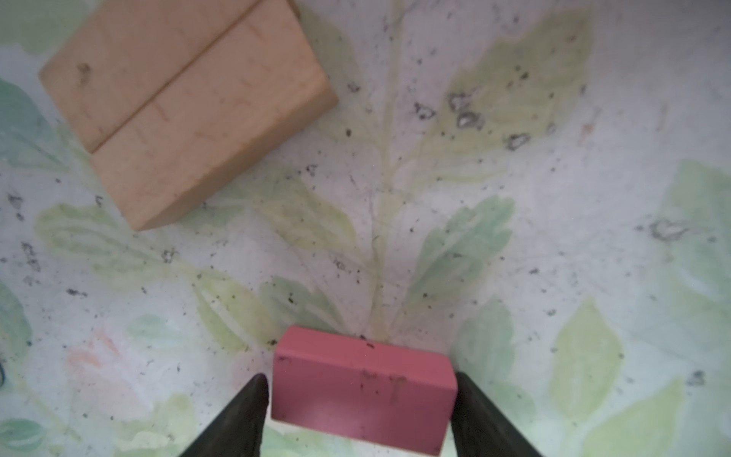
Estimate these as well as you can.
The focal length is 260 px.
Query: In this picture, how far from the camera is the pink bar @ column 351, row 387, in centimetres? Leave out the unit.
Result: 8.4
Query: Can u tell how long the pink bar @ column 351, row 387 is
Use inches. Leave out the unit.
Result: 2.3
